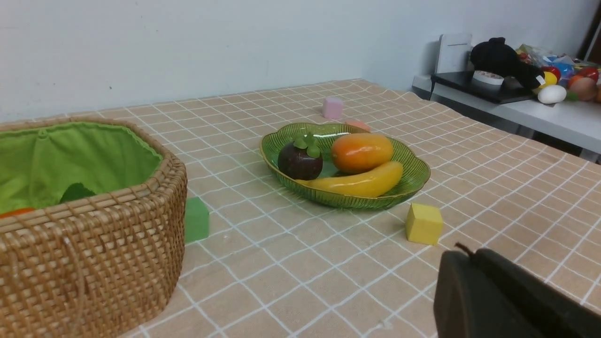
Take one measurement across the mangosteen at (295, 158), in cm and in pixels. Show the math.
Actual size ≈ 6.3 cm
Opposite edges: (277, 163), (321, 153)
Size in pixels = √((321 - 277)² + (163 - 153)²) = 45 px
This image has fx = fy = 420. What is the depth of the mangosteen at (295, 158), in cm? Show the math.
Depth = focal length × actual size / size in pixels = 420 × 6.3 / 45 = 58.8 cm
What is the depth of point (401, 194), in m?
0.538
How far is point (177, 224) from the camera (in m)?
0.359
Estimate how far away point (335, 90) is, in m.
1.064
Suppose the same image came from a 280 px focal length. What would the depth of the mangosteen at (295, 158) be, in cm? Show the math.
Depth = focal length × actual size / size in pixels = 280 × 6.3 / 45 = 39.2 cm
